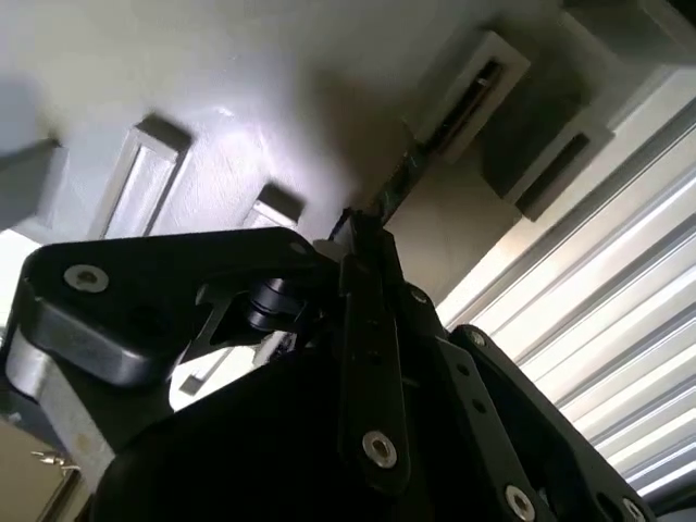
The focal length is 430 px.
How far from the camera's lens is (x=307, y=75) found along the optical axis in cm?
14.2

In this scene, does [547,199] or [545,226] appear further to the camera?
[545,226]

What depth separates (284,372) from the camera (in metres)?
0.08

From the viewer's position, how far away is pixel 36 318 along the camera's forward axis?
0.212 feet

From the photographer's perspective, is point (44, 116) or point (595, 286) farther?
point (595, 286)

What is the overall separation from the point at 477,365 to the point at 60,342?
86 mm

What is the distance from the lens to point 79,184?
0.526ft

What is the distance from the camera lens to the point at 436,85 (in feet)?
0.47

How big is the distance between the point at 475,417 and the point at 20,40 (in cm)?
17.4

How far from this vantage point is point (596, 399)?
8.72 inches

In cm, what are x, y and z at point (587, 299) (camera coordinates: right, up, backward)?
(10.8, -1.8, -19.1)

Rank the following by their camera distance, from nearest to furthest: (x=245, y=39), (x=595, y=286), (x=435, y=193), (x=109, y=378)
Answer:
(x=109, y=378)
(x=245, y=39)
(x=435, y=193)
(x=595, y=286)

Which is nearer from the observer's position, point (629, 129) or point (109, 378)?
point (109, 378)

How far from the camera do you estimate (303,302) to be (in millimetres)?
108

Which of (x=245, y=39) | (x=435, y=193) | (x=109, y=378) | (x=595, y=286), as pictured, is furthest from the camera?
(x=595, y=286)

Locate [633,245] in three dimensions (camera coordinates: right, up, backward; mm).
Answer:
(120, 6, -178)

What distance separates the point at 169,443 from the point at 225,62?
12.2 centimetres

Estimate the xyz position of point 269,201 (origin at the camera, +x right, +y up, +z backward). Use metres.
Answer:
(-0.029, 0.022, -0.162)

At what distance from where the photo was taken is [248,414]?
0.07m

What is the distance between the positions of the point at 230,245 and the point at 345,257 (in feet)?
0.11

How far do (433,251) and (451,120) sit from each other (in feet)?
0.17

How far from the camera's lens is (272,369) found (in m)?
0.08

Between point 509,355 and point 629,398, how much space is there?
0.242ft
